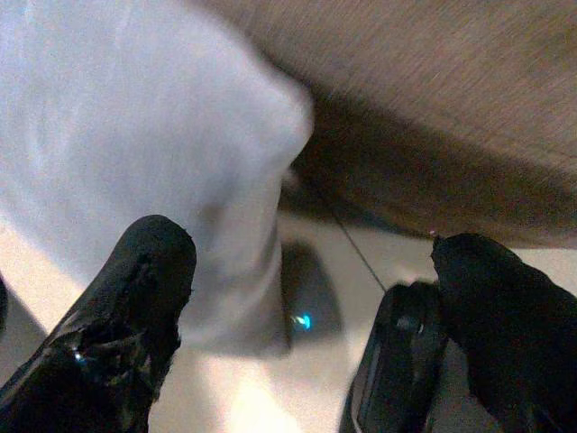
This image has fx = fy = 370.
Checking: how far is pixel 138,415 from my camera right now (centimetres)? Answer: Measured from the camera, pixel 138,415 is 6.8 cm away.
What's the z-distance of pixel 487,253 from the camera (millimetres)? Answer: From the viewpoint of this photo, pixel 487,253 is 90 mm away.
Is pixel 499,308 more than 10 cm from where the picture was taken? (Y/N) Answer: N
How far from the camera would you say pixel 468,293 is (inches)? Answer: The distance between the lens and pixel 468,293 is 3.3 in.
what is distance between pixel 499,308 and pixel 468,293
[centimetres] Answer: The 3D distance between pixel 499,308 and pixel 468,293 comes to 0.9 cm.
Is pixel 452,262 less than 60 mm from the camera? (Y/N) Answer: N
